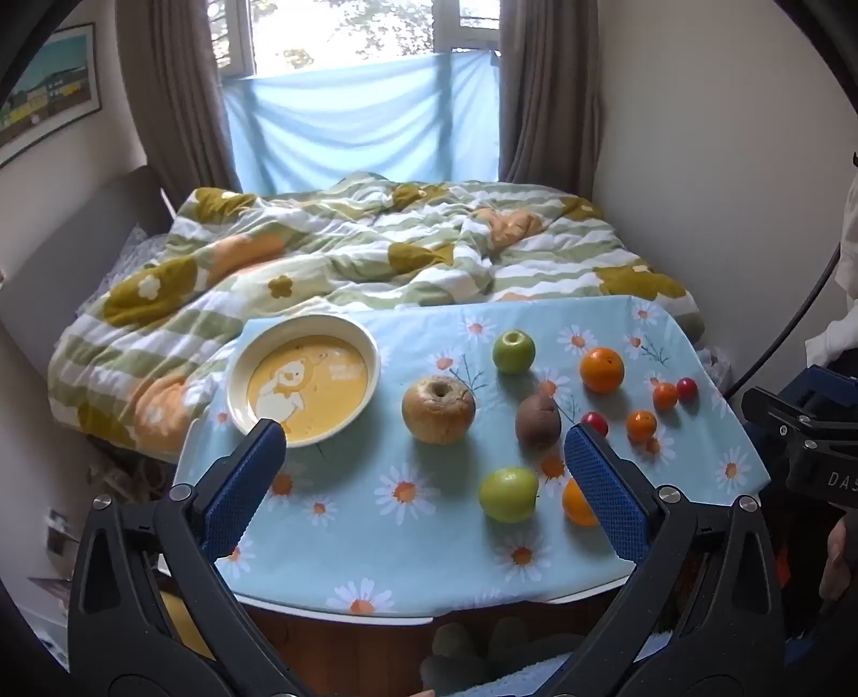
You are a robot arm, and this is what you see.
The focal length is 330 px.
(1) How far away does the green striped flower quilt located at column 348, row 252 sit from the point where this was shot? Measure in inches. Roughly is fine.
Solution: Close to 35 inches.
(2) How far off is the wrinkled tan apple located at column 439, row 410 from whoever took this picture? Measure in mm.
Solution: I'd say 297 millimeters.
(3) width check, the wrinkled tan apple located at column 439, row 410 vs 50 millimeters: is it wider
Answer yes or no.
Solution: Yes
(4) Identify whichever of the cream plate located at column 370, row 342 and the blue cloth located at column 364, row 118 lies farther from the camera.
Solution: the blue cloth
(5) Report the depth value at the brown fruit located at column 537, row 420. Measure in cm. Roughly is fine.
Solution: It's 31 centimeters away.
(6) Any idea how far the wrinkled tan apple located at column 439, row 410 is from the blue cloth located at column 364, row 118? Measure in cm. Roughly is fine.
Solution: Somewhere around 149 centimeters.
